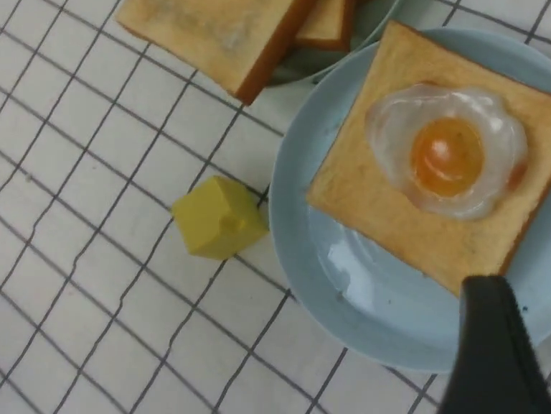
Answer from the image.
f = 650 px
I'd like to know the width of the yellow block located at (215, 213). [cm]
About 4.5cm across.
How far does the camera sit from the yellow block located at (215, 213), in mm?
Estimated at 372mm.
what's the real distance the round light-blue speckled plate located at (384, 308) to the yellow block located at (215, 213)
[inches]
Just about 4.3in.
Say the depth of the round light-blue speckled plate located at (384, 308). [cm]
The round light-blue speckled plate located at (384, 308) sits about 35.6cm away.
